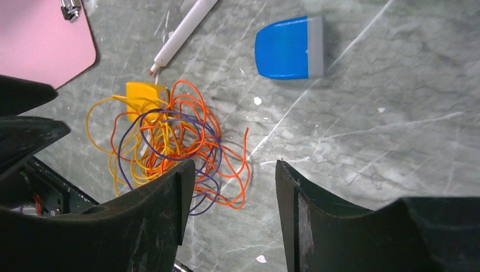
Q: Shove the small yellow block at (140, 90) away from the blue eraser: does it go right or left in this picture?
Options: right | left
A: left
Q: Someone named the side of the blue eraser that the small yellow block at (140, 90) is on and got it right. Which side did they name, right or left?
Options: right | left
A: left
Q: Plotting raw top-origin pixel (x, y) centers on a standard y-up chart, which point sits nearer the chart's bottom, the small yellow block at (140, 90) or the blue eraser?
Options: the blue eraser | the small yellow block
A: the blue eraser
